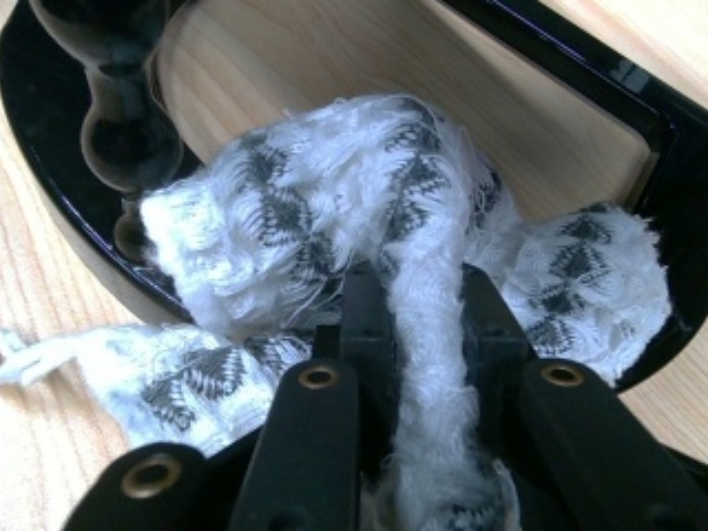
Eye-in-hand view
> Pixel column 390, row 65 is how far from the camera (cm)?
20 cm
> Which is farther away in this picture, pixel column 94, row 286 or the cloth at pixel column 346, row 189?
pixel column 94, row 286
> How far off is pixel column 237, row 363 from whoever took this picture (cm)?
9 cm
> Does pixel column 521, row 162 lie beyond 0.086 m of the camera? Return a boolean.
true
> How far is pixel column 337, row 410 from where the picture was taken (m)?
0.06 m
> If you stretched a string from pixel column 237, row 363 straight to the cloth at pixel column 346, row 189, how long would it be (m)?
0.04 m
